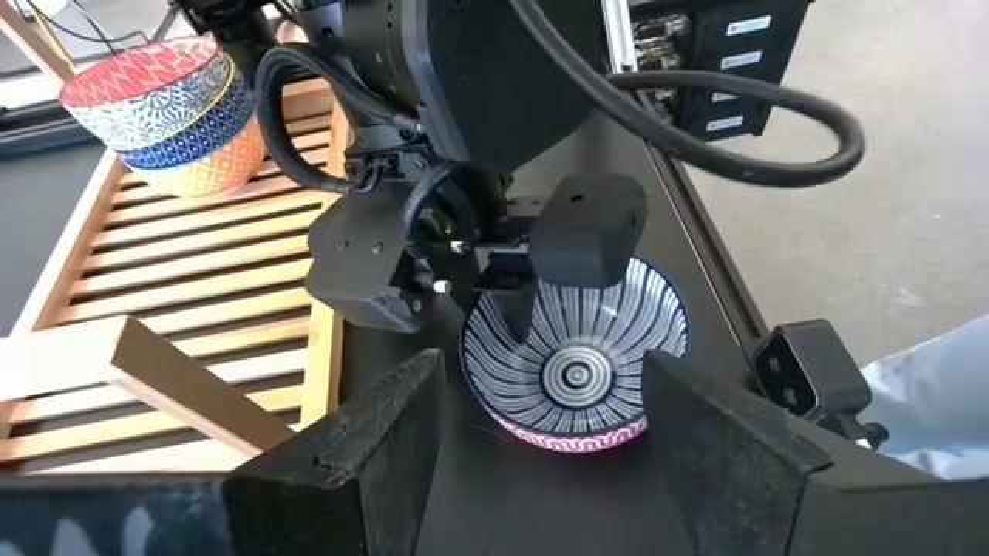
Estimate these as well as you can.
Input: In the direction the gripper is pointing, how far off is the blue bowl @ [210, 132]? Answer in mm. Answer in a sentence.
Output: Moving straight along its axis, the tool tip reaches the level of the blue bowl @ [210, 132] after 307 mm.
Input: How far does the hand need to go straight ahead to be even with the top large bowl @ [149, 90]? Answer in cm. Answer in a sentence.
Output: Projected onto the approach axis, the distance from the fingertips to the top large bowl @ [149, 90] comes to 27.5 cm.
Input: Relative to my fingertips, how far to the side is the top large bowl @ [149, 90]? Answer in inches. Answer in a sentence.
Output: The off-center distance of the top large bowl @ [149, 90] from the gripper centerline is 10.1 in left.
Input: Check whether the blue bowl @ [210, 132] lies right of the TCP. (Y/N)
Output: N
